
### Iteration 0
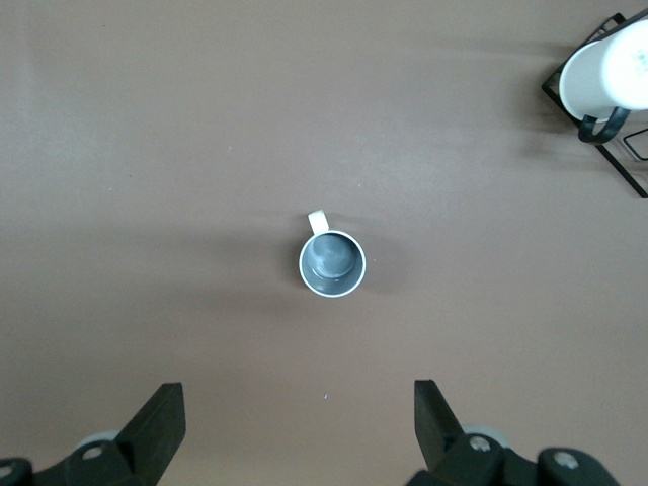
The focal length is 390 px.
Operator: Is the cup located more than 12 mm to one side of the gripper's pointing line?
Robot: yes
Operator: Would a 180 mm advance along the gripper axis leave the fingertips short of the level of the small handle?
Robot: yes
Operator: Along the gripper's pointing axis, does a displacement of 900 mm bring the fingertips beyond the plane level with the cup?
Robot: yes

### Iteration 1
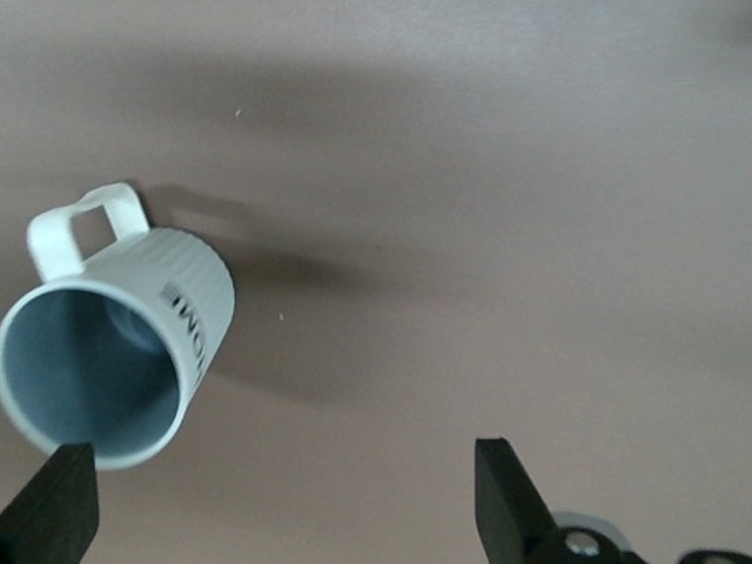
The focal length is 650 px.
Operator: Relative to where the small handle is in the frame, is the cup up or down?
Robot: down

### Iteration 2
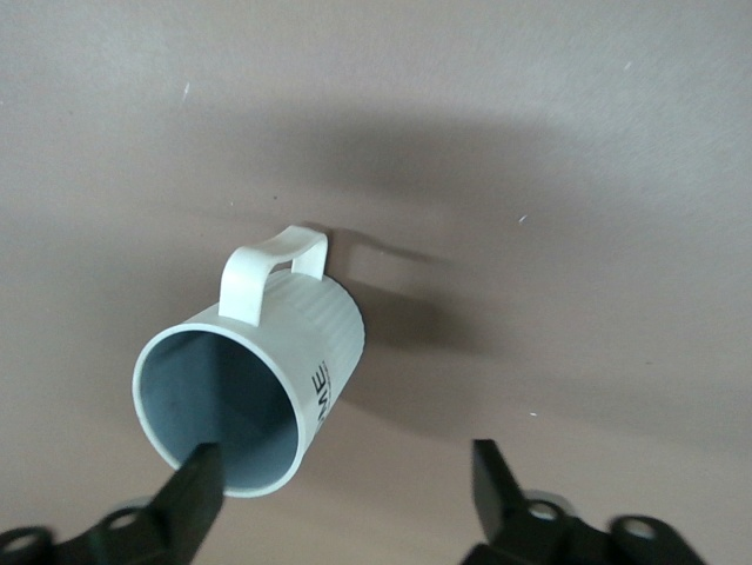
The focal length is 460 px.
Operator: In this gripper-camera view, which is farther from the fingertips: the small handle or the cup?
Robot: the small handle
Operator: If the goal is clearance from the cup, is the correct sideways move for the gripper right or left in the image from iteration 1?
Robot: right
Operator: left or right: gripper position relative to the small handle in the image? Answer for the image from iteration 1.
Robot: right
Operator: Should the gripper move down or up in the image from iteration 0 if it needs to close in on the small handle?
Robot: up
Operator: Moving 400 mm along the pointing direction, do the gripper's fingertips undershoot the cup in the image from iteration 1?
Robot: no
